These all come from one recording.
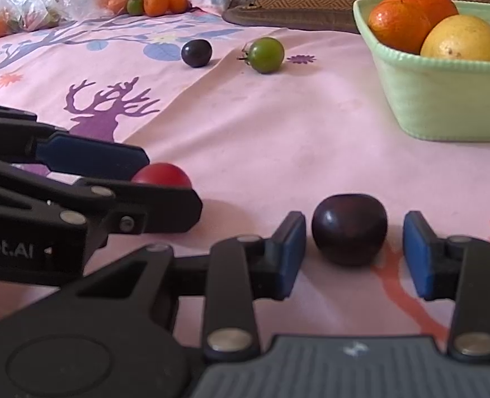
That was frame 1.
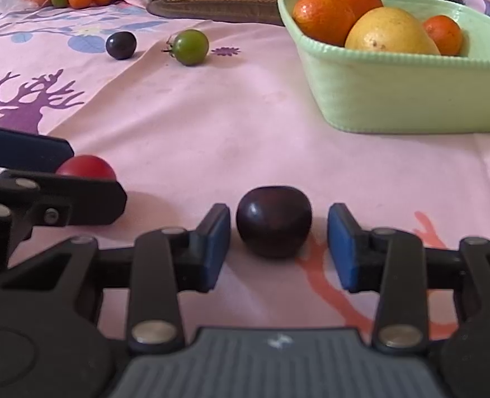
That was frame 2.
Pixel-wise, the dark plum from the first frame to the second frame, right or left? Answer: left
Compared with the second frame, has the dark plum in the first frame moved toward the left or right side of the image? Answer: right
